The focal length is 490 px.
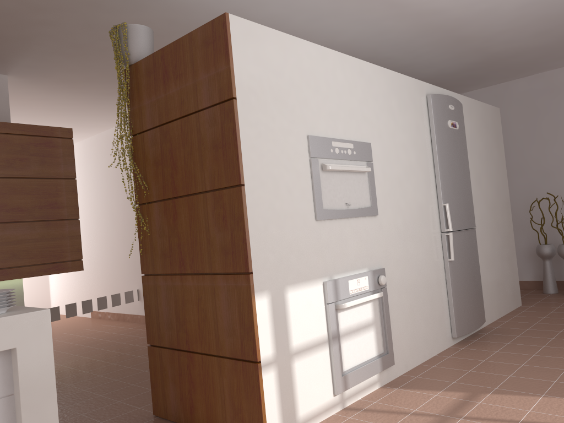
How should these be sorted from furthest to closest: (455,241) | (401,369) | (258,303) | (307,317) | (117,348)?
(117,348) > (455,241) > (401,369) > (307,317) > (258,303)

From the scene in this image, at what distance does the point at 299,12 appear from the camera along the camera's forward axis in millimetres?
3459

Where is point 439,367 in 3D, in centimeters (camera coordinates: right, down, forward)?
(102, 101, 316)

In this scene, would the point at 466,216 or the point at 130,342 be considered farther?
the point at 130,342

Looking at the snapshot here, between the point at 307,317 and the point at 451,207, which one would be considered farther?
the point at 451,207

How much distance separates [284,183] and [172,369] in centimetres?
117

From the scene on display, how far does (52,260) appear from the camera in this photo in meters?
3.89

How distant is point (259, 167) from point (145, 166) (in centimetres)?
78

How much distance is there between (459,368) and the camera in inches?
122

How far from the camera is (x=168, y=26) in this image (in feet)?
11.4

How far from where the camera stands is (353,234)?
2833 mm

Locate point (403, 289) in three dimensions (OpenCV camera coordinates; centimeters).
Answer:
(80, 51, 320)

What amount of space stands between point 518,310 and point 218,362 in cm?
345

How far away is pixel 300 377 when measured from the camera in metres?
2.38

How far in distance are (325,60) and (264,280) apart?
1336 mm

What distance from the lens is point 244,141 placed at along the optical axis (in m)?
2.25

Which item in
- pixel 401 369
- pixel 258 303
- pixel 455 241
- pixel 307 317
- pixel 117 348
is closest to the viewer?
pixel 258 303

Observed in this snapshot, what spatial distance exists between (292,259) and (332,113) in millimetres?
912

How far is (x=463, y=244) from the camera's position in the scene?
381 centimetres

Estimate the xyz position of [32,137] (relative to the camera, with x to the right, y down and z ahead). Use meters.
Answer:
(-1.98, -0.58, 3.87)

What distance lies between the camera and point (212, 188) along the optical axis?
2.35m

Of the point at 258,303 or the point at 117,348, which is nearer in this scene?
the point at 258,303

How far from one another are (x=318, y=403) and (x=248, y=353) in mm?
519
